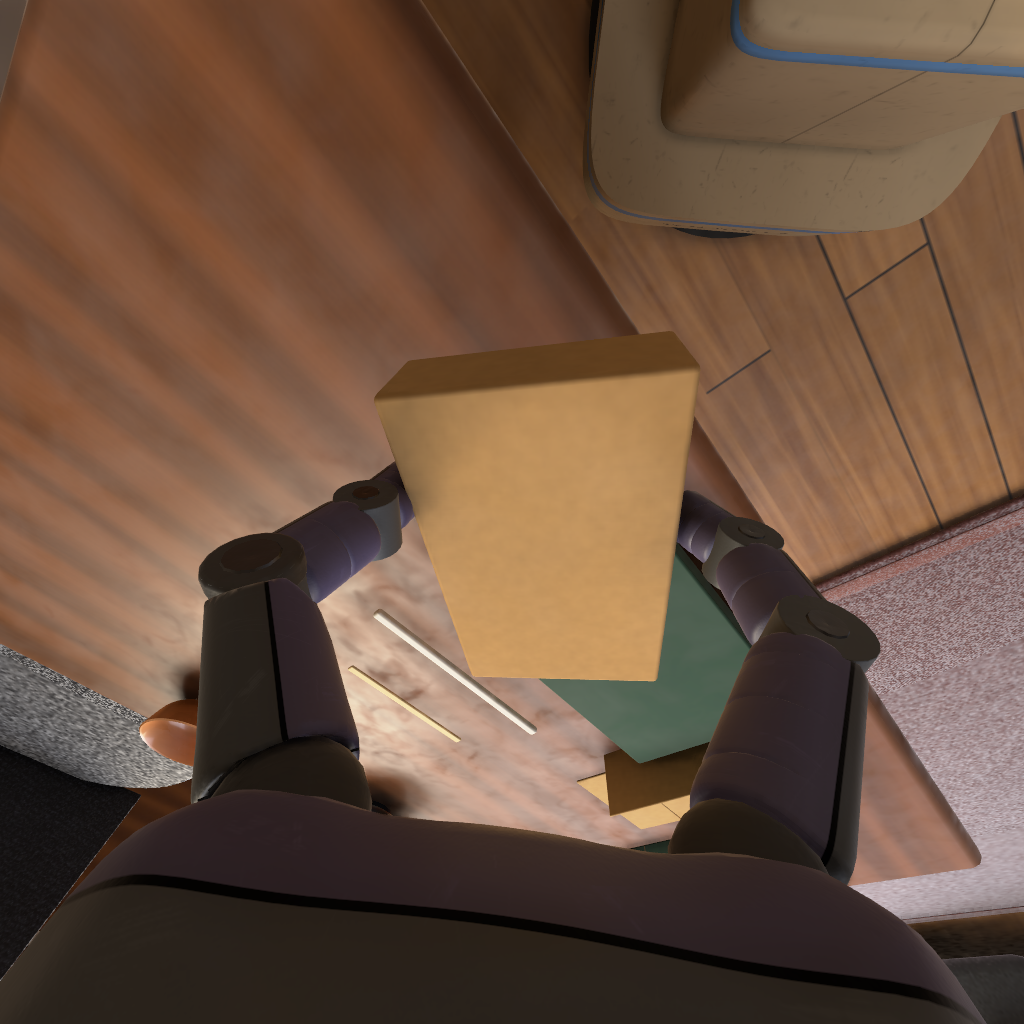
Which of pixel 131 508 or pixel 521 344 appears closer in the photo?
pixel 521 344

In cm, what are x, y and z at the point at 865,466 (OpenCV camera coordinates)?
(82.8, -10.7, 95.3)

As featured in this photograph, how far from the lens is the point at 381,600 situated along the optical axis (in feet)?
0.976

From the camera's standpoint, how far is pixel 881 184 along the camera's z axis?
1.787 feet

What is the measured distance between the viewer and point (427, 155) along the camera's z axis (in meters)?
0.163

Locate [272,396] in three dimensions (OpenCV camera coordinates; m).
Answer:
(-0.130, -0.063, 0.222)

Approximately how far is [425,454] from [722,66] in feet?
1.629

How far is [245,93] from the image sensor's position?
157 mm

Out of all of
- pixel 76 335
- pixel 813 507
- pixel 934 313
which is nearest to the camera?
pixel 76 335

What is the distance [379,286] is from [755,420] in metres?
0.957

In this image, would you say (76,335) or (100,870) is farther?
(76,335)

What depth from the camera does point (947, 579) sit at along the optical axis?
106.7cm

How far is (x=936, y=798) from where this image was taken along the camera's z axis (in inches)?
14.93

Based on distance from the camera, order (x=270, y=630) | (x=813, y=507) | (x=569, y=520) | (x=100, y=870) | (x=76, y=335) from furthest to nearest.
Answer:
(x=813, y=507), (x=76, y=335), (x=569, y=520), (x=270, y=630), (x=100, y=870)

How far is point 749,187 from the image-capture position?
557mm

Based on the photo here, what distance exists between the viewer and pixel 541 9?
619 millimetres

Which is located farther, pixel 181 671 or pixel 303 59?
pixel 181 671

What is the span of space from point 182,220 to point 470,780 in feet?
1.611

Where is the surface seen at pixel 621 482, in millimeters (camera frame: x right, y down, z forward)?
(30, -8, 110)

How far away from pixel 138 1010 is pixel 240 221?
0.794 feet

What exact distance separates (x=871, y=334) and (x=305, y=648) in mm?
1121

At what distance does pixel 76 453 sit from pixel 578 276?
31.4 cm

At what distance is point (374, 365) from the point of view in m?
0.208
